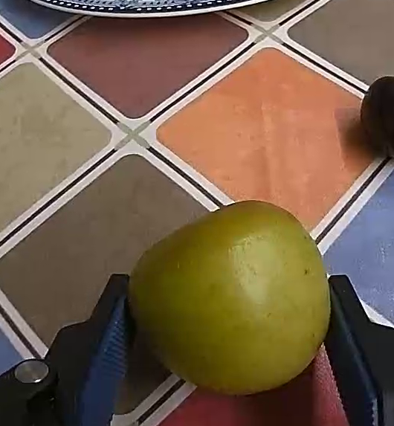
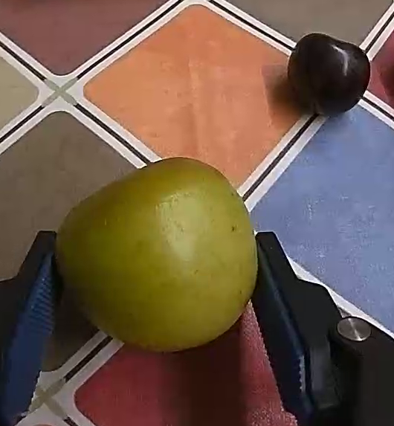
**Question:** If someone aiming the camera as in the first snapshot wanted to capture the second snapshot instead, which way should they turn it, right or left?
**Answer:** right

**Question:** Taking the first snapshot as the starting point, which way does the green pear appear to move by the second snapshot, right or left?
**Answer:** left

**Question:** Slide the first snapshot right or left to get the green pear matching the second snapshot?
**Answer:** left

